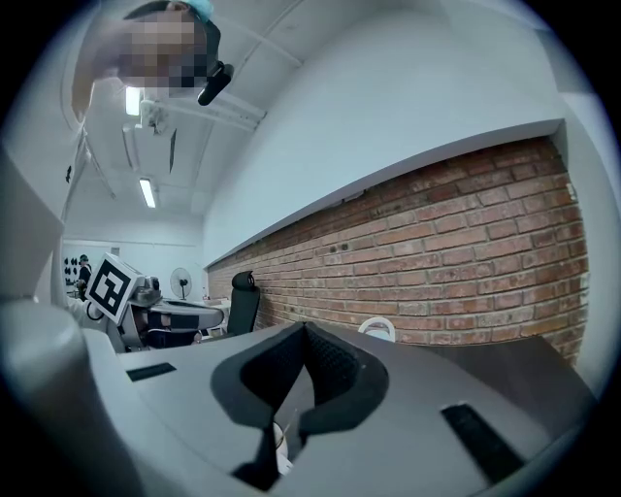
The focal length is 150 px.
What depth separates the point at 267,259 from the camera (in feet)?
4.109

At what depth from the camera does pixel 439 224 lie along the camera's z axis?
16.88 inches

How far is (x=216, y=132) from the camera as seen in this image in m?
1.605

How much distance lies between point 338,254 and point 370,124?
61.8 cm

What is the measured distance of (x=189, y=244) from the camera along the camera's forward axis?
11.442ft

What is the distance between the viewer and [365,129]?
0.494 m

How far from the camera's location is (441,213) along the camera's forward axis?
0.420 meters

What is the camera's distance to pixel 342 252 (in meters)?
0.724

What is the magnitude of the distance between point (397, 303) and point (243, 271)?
162.2cm

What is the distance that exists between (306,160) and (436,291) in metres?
0.864

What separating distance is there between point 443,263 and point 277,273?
1039 millimetres

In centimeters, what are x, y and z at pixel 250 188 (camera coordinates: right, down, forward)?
(-55.3, -56.5, 127.4)

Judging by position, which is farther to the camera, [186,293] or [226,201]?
[186,293]

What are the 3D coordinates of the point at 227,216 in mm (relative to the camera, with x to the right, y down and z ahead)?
(-1092, -422, 1785)

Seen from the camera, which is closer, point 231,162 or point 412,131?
point 412,131

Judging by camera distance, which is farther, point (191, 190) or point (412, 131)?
point (191, 190)

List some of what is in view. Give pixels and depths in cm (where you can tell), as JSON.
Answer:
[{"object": "cup", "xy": [281, 439]}, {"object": "table", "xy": [375, 328], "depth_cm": 29.8}]

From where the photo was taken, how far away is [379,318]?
0.292 m
